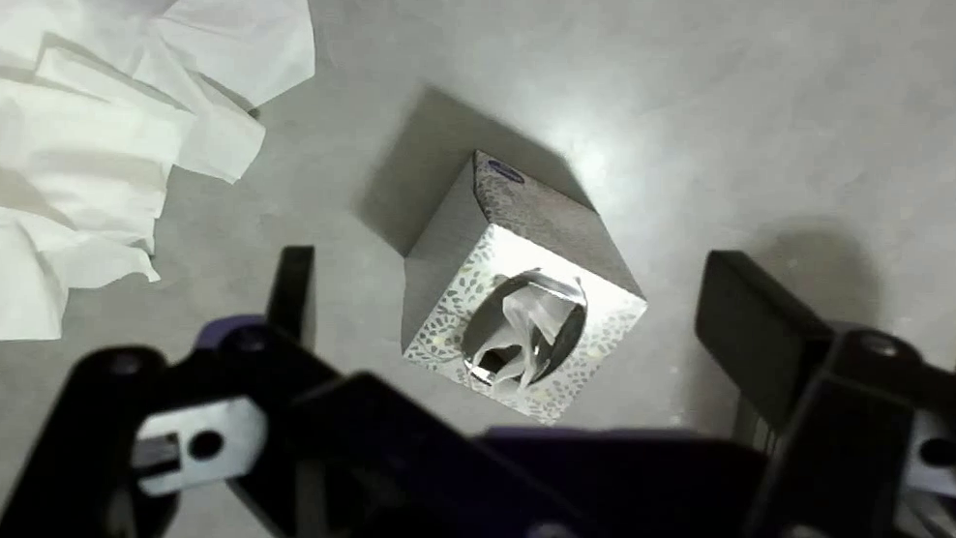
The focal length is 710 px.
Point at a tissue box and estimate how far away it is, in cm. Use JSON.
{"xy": [507, 229], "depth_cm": 41.4}
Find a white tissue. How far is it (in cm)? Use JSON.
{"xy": [73, 45], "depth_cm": 48.8}
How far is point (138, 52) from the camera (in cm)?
48.7
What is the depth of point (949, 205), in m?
0.53
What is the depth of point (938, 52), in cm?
48.5
